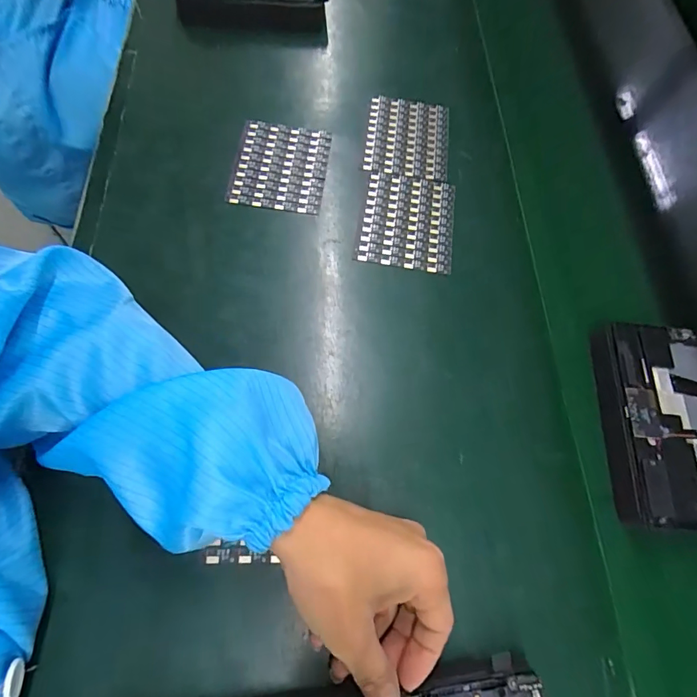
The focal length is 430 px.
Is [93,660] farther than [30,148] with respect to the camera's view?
No

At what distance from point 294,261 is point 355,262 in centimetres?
5.2

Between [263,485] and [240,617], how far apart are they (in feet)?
0.39

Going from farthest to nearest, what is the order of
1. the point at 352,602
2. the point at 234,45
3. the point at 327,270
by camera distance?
the point at 234,45
the point at 327,270
the point at 352,602

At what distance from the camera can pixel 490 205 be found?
40.1 cm

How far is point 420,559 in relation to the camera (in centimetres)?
21.9

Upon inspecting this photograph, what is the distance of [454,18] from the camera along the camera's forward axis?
0.51 metres

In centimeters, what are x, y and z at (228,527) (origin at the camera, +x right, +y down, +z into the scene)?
(-5.7, 8.5, 20.4)

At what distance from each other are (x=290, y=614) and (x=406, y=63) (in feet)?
1.85

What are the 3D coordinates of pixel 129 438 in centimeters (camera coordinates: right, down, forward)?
(-11.2, 4.6, 21.8)

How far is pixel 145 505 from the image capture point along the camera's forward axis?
0.719ft

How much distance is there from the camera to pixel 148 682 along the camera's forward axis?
0.26 meters

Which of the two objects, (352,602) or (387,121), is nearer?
(352,602)

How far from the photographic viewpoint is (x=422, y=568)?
0.22 metres

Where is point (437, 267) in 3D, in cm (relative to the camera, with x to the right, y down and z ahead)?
(7.7, -7.0, 36.9)

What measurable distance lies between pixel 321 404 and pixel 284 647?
0.15 m

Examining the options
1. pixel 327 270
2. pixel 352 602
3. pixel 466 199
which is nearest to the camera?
pixel 352 602

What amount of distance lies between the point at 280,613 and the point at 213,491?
12.4 centimetres

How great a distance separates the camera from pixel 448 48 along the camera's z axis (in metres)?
0.51

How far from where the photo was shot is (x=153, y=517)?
21.9 cm

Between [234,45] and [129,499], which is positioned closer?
[129,499]

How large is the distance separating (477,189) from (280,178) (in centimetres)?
18.7

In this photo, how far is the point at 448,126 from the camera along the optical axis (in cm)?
44.9
